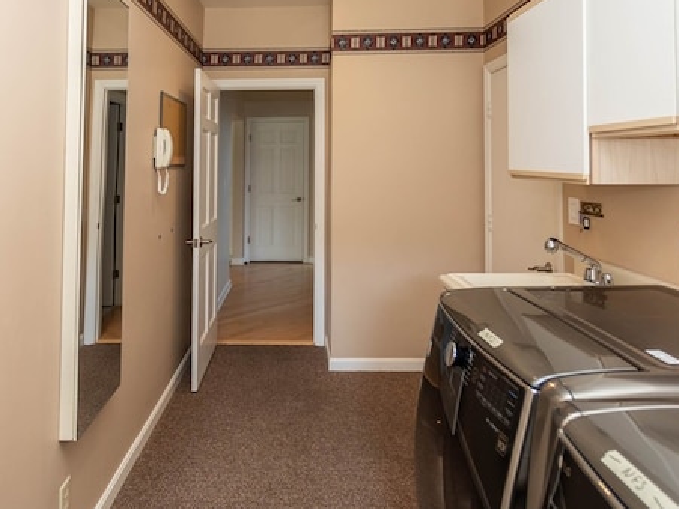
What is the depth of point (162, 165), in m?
2.650
